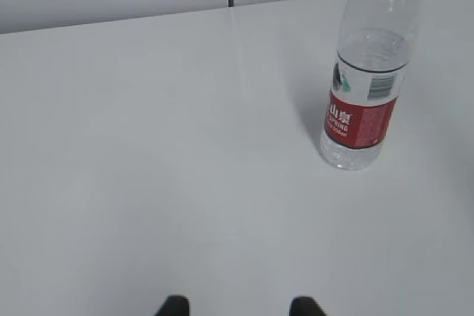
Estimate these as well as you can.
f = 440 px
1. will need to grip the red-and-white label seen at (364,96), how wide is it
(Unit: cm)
Maybe 5.1 centimeters.
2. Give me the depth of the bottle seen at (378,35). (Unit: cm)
Depth: 31.7 centimeters.
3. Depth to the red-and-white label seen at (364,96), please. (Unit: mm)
Close to 346 millimeters.
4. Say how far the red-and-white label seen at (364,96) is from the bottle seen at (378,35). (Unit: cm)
Close to 4.6 centimeters.
